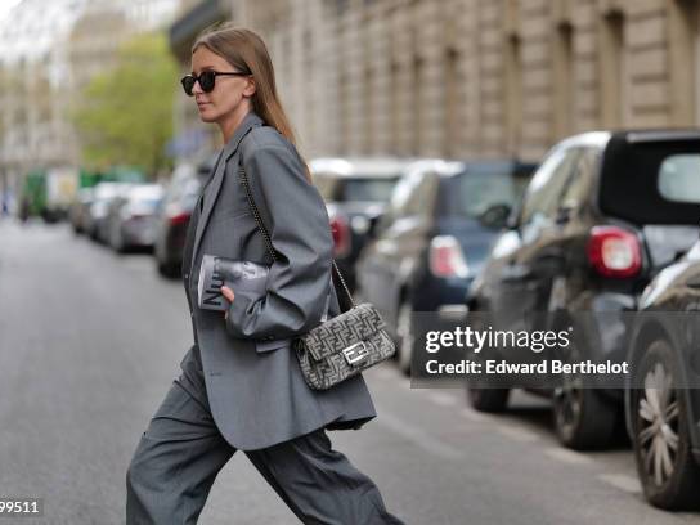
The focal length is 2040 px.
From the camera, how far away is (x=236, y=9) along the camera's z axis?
241 ft

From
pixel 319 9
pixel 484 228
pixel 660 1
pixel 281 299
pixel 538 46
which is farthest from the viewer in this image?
pixel 319 9

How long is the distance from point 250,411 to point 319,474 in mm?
255

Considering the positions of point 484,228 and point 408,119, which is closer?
point 484,228

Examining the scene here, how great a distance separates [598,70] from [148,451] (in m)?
23.0

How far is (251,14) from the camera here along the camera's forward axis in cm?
7011

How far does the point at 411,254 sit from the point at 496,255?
9.53ft

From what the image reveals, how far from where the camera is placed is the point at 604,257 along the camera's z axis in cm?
1011

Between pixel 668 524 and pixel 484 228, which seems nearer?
pixel 668 524

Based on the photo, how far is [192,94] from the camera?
222 inches

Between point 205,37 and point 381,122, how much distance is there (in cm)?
3965

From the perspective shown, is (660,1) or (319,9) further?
(319,9)

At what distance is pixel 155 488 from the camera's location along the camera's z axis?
538 cm

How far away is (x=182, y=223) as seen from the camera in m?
30.3

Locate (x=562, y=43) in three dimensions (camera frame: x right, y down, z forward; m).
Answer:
(3.15, -3.25, 30.24)

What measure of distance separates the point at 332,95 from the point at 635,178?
136 ft

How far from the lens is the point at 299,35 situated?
190 feet

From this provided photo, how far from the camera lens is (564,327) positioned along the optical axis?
34.7 ft

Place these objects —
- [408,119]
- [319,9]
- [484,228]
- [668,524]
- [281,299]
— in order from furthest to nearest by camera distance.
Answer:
[319,9] → [408,119] → [484,228] → [668,524] → [281,299]

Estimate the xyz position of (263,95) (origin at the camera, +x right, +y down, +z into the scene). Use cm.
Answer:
(-23, -45, 551)

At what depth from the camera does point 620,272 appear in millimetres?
10038

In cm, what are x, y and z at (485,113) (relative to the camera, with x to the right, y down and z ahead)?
(232, -254, 3495)

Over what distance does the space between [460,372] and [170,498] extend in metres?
3.64
